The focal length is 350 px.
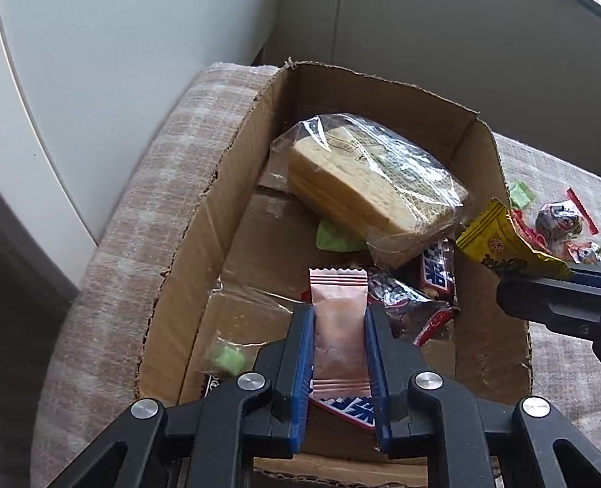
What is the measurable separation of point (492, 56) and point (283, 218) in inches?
25.45

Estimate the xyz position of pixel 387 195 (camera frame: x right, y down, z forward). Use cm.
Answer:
(4.7, -2.7, 18.7)

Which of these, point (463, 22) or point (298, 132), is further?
point (463, 22)

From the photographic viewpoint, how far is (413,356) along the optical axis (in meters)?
0.091

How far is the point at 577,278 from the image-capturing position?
0.337ft

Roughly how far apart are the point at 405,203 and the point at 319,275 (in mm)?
81

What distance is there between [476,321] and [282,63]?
2.309 ft

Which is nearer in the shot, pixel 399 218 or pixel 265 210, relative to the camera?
pixel 399 218

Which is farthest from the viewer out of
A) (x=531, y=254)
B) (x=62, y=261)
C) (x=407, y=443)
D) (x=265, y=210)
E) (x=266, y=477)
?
(x=265, y=210)

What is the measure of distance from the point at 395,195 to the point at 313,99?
13.1 centimetres

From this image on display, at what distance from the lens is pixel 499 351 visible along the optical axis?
16.2 centimetres

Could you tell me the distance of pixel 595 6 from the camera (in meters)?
0.398

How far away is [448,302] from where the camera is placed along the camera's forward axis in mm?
197

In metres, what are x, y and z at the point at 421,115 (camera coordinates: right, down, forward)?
(0.097, -0.105, 0.260)

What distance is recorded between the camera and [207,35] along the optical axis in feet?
1.064

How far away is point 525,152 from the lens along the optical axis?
335 mm

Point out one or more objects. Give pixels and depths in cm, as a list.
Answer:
- dark printed wrapper (437, 273): 20.6 cm
- yellow crinkled snack packet (500, 240): 11.8 cm
- worktop (116, 278): 20.5 cm
- open brown cardboard box (508, 358): 15.3 cm

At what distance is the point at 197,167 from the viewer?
25.7cm
